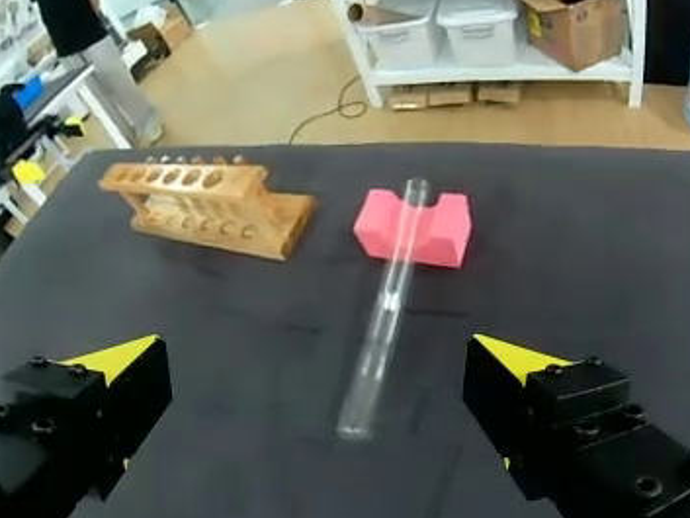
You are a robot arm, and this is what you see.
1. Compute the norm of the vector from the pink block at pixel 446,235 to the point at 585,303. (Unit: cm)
11.4 centimetres.
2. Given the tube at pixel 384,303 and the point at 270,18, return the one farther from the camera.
The point at 270,18.
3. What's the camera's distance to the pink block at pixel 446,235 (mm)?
285 millimetres.
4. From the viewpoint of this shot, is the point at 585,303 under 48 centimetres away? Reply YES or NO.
YES.
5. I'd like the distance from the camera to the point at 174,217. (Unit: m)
0.442 metres.
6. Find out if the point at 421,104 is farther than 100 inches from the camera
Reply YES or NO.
NO.
